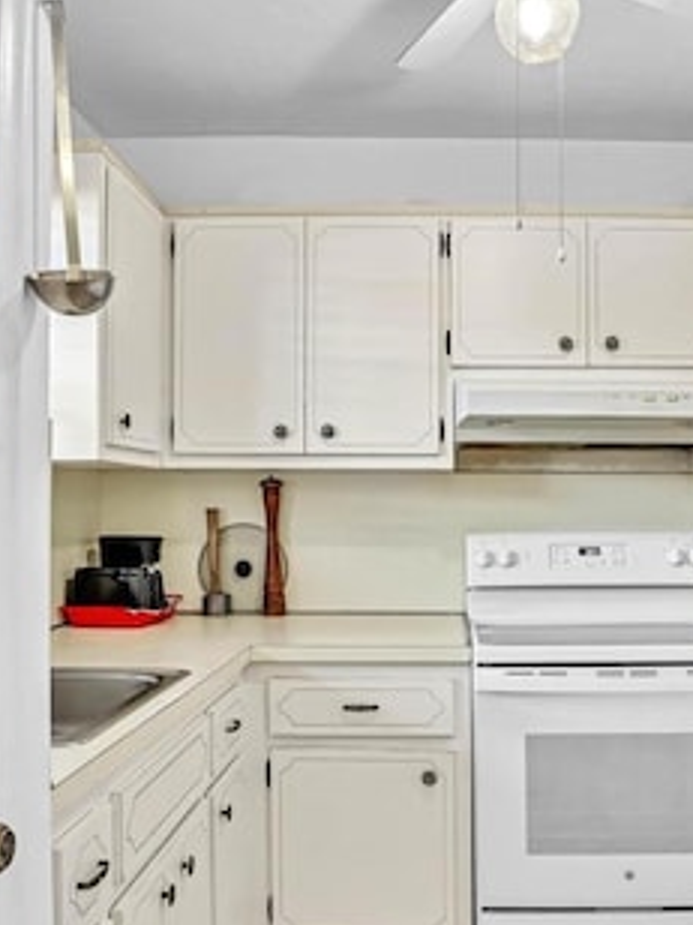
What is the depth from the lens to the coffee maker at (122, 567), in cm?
292.4
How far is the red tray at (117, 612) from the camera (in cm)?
284.4
